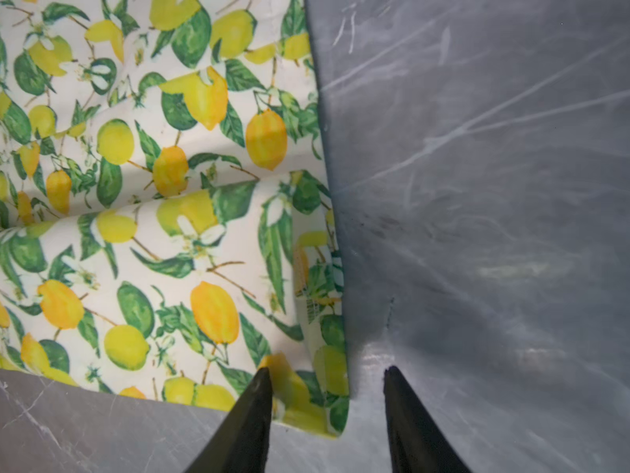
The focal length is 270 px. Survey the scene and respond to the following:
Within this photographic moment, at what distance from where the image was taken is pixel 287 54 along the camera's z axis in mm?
106

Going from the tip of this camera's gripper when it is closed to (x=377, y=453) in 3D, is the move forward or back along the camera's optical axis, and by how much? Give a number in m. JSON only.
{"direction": "forward", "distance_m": 0.025}

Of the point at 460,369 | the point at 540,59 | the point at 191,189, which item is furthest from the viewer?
the point at 191,189

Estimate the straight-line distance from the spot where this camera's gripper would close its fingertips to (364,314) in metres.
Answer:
0.030

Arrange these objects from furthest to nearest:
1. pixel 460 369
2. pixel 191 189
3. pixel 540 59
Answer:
pixel 191 189 > pixel 460 369 > pixel 540 59

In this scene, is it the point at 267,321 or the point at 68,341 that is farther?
the point at 68,341

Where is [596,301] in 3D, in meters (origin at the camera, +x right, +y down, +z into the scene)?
(0.091, 0.020, 0.082)

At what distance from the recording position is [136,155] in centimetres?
13.7

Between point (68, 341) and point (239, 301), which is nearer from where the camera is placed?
point (239, 301)

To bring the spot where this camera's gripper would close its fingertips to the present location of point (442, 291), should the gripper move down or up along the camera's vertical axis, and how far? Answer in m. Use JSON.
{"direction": "up", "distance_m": 0.028}

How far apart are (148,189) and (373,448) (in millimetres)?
158

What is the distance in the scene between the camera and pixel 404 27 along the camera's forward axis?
0.092 meters

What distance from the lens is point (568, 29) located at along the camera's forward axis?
0.075m

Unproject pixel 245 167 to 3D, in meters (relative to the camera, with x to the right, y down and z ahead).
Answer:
(-0.031, -0.029, 0.119)

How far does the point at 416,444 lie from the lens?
0.062m

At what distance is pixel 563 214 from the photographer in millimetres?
82

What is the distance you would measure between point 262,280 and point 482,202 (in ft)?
0.263

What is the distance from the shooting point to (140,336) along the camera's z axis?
11.8 centimetres

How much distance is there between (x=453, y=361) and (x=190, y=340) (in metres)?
0.104

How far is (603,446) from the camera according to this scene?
3.42 inches

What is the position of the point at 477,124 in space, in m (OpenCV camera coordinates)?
(0.056, -0.036, 0.088)

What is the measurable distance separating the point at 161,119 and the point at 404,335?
0.469ft

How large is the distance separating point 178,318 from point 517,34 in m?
0.151

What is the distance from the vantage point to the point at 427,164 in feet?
0.314

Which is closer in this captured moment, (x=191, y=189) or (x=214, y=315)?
(x=214, y=315)

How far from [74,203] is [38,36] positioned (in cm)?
8.4

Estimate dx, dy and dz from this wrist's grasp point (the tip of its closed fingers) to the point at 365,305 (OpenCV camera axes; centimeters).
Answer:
(1.8, -2.0, 1.8)
